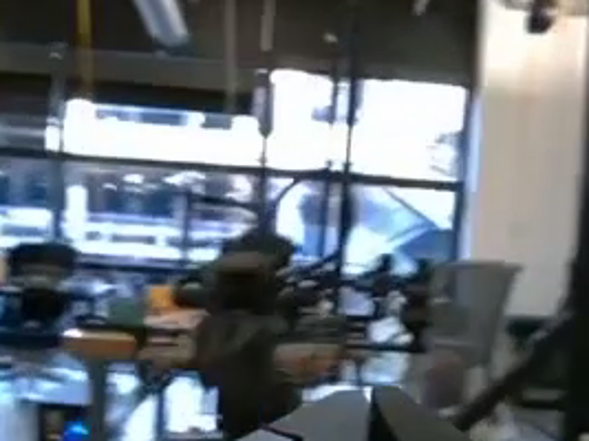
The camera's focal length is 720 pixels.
Let me know the depth of the spot at 484,270. [m] Answer in a sentence.
From where the picture was taken, the spot at 484,270 is about 2.49 m away.
How far is the spot at 155,100 away from the spot at 484,270, in m? Answer in a sentence.
The vector from the spot at 155,100 to the spot at 484,270 has a length of 2.78 m.
How far from the camera would you say the spot at 305,98 is, in m? Answer in a sentence.
The camera is separated from the spot at 305,98 by 4.59 m.
